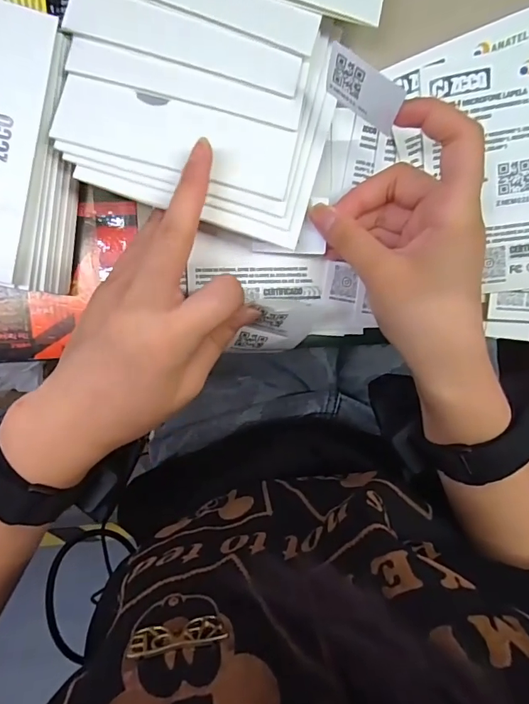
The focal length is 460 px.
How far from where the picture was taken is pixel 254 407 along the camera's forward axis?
0.403m

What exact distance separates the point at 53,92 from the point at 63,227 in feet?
0.200

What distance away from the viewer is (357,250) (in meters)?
0.221

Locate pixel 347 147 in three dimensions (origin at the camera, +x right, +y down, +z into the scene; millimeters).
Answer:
(46, -112, 254)

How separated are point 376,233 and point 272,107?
3.23 inches

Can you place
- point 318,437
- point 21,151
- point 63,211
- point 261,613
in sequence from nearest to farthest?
1. point 261,613
2. point 21,151
3. point 63,211
4. point 318,437

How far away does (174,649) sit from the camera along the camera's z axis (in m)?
0.161

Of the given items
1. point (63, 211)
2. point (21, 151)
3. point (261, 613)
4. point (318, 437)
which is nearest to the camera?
point (261, 613)

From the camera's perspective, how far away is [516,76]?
0.233 metres

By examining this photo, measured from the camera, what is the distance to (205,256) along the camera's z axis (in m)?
0.245

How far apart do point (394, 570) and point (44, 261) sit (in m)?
0.215

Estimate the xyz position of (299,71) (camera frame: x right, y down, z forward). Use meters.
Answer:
(0.017, -0.137, 0.227)

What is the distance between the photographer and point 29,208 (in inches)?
8.51

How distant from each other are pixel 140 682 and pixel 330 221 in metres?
0.207

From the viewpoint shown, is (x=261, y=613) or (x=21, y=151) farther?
(x=21, y=151)

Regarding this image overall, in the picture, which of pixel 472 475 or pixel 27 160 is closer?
pixel 27 160

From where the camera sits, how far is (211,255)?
0.246 metres

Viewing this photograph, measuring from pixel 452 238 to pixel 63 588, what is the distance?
1.190 ft

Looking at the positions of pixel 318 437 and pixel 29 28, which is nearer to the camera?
pixel 29 28

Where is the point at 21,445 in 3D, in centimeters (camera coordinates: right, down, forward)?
(-11.9, 4.6, 22.2)

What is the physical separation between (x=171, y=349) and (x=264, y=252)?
0.088m

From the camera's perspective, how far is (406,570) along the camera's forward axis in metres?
0.181

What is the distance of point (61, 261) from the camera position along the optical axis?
0.239m
